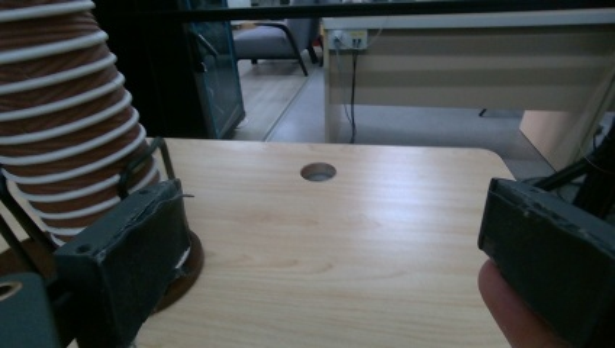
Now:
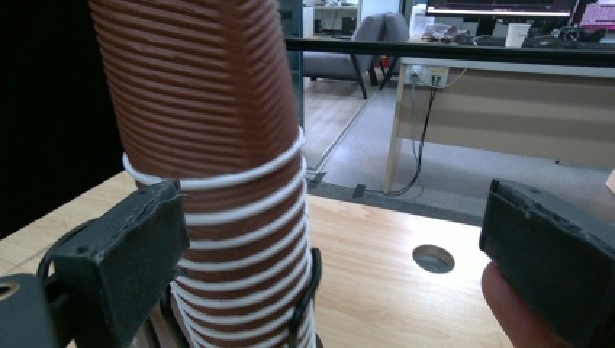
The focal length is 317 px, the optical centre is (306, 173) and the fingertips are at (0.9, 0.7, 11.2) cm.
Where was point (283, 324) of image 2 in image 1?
[111, 186]
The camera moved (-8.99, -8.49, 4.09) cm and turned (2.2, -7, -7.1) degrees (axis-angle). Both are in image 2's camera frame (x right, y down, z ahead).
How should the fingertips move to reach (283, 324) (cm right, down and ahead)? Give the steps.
Match in image 1: (111, 186)
Lens distortion: small
Without the rotation = (111, 186) rotated by (-2.2, 7, 7.1) degrees = (160, 177)
Disparity in y = 177 - 324 = -147 px
Pixels from centre = 177 - 173 = 4 px
Depth = (focal length · move down - pixels from centre · move ahead) / disparity = (317 · (-8.49) - 4 · 4.09) / (-147) = (-2691.33 - 16.36) / (-147) = -2707.69 / (-147) = 18.4 cm
Right of the camera = (x - centre x) · depth / focal length = (283 - 306) · 18.4 / 317 = -1.3 cm
Down from the camera = (y - centre y) · depth / focal length = (324 - 173) · 18.4 / 317 = 8.8 cm
Offset = (right, down, depth) - fingertips = (-1.3, 8.8, 18.4) - (0.9, 0.7, 11.2) = (-2.2, 8.1, 7.2) cm
Between the fingers? no
